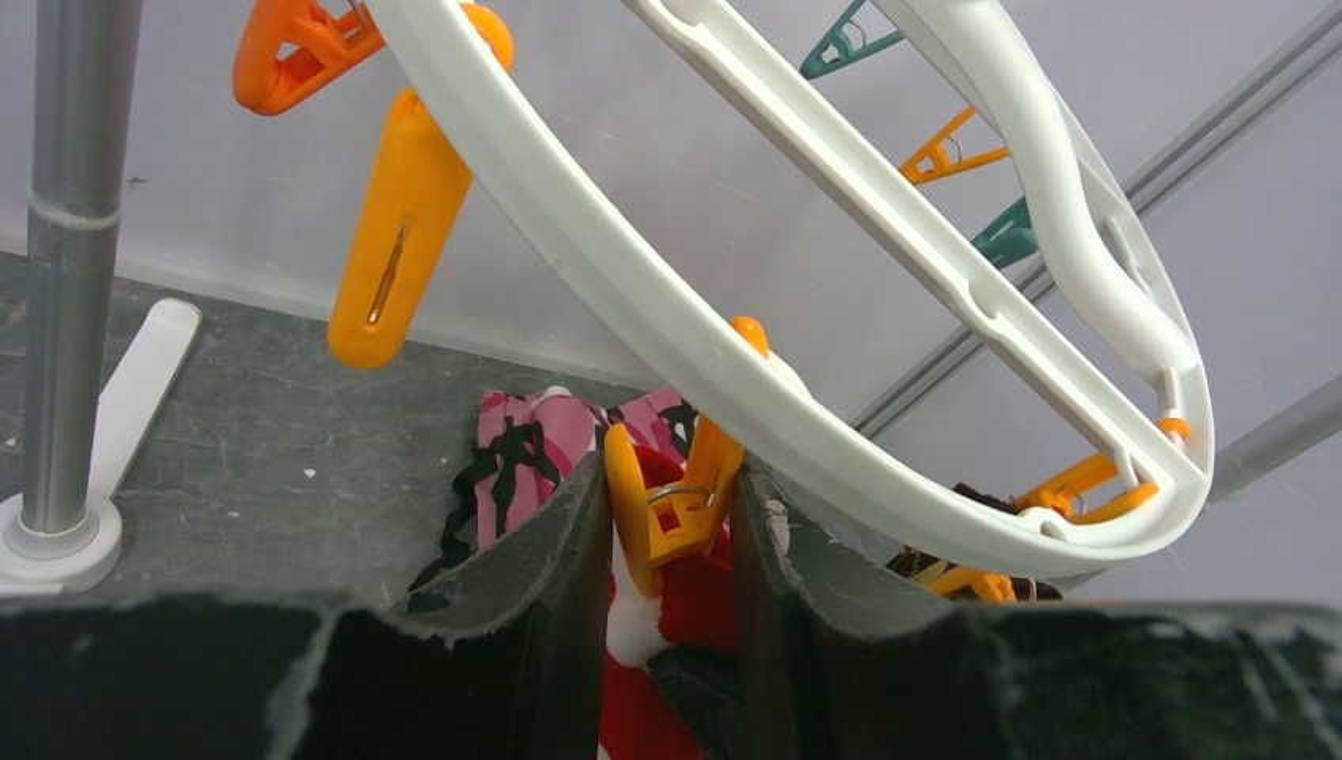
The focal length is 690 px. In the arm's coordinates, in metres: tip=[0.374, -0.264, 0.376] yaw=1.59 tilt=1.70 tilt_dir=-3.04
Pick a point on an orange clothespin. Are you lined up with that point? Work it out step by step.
Orange clothespin: pixel (668, 513)
Spot straight below the gripper: below the image
Offset right in the image: about -0.004 m
Offset up in the image: about -0.017 m, after correcting for the viewing angle (in raw pixels, the point is above the landing spot)
Image right, in the arm's axes = (cos(yaw), sin(yaw)) = (cos(1.59), sin(1.59)) = (-0.019, 1.000)
Image up, in the arm's axes = (-sin(yaw), cos(yaw)) = (-1.000, -0.019)
Move = offset right * image right + offset up * image up = -0.004 * (-0.019, 1.000) + (-0.017) * (-1.000, -0.019) = (0.017, -0.004) m
Target = tip + move = (0.374, -0.264) + (0.017, -0.004) = (0.391, -0.268) m
Distance to move = sqrt(0.017^2 + (-0.004)^2) = 0.017 m
Lined up (within 0.02 m)? 0.017 < 0.02, so yes
